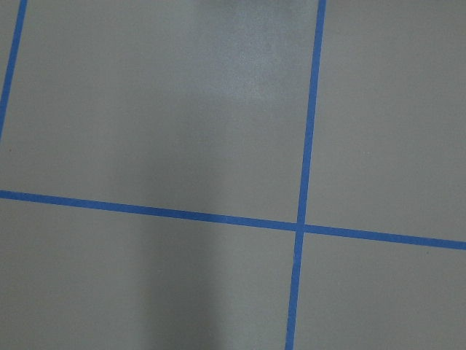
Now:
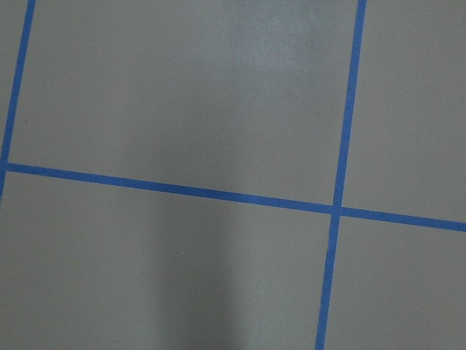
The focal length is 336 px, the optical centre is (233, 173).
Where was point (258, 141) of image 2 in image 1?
[228, 165]
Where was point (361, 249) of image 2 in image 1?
[324, 262]
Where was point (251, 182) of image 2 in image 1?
[222, 203]
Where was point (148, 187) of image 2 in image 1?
[126, 210]
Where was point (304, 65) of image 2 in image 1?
[268, 97]
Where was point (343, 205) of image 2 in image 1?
[306, 222]
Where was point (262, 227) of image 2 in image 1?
[233, 245]
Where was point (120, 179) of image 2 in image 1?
[100, 203]
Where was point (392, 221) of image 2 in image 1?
[351, 236]
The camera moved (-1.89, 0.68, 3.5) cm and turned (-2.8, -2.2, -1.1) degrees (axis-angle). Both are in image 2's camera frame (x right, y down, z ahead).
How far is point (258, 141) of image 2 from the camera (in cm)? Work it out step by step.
Match in image 1: (228, 165)
Lens distortion: small
Corrected for the turn = (228, 165) rotated by (2.8, 2.2, 1.1) degrees = (241, 149)
Parallax in x = 241 − 258 = -17 px
Pixels from centre = 241 − 233 = 8 px
Depth = (focal length × move right − pixels from centre × move ahead) / parallax = (336 × (-1.89) − 8 × 3.5) / (-17) = (-635.04 − 28) / (-17) = -663.04 / (-17) = 39.0 cm
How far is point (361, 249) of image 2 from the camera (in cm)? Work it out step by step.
Match in image 1: (324, 262)
Lens distortion: small
Corrected for the turn = (324, 262) rotated by (2.8, 2.2, 1.1) degrees = (335, 247)
Parallax in x = 335 − 361 = -26 px
Pixels from centre = 335 − 233 = 102 px
Depth = (focal length × move right − pixels from centre × move ahead) / parallax = (336 × (-1.89) − 102 × 3.5) / (-26) = (-635.04 − 357) / (-26) = -992.04 / (-26) = 38.2 cm
